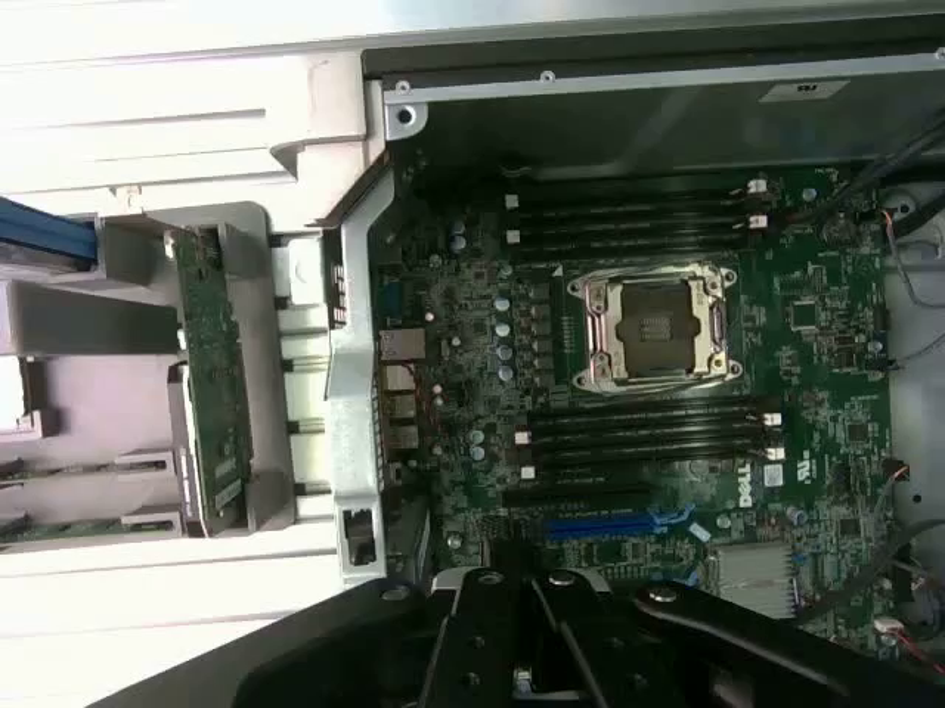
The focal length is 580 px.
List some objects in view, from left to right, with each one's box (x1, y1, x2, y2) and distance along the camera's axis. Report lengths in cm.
blue plastic part: [0, 198, 97, 261]; 27.2 cm
green computer motherboard: [372, 168, 892, 618]; 35.0 cm
black RAM slot: [501, 482, 653, 507]; 35.0 cm
black RAM slot: [509, 232, 752, 261]; 34.5 cm
black RAM slot: [532, 419, 765, 456]; 35.0 cm
black RAM slot: [535, 437, 763, 471]; 34.9 cm
blue plastic part: [545, 504, 694, 541]; 34.8 cm
silver CPU socket: [567, 263, 743, 394]; 34.8 cm
black cable: [791, 519, 945, 625]; 34.7 cm
black cable: [895, 192, 945, 239]; 34.8 cm

